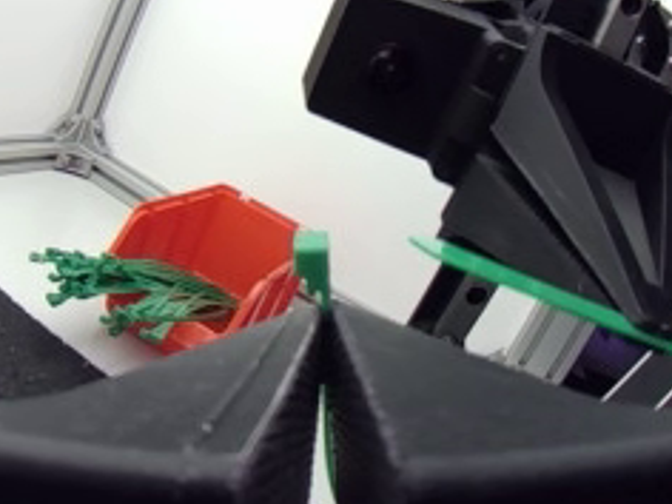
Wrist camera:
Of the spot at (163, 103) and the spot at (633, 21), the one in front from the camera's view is the spot at (633, 21).
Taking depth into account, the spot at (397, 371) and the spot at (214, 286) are 69.5 centimetres apart.
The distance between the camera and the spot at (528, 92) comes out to 14.9 centimetres.
